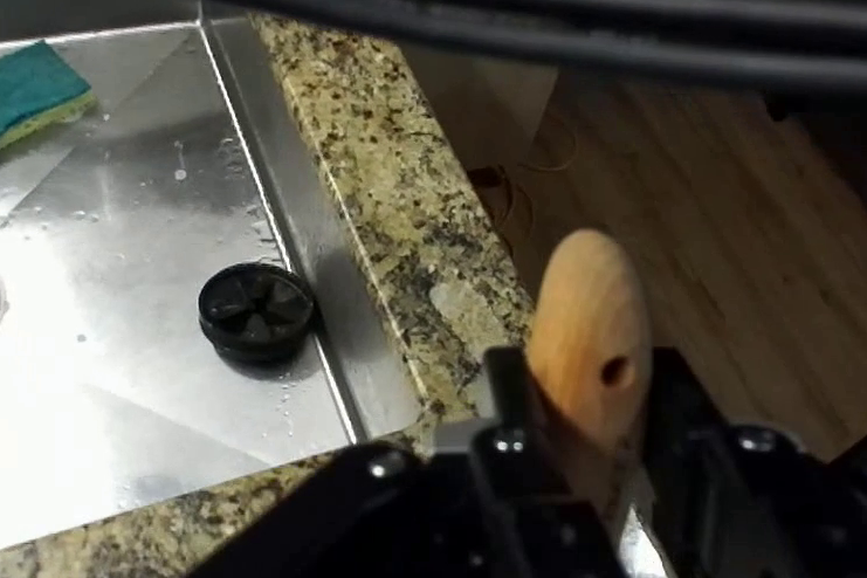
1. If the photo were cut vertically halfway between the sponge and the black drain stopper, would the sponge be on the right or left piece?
left
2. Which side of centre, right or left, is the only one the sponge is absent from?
right
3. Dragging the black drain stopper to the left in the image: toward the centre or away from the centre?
away from the centre
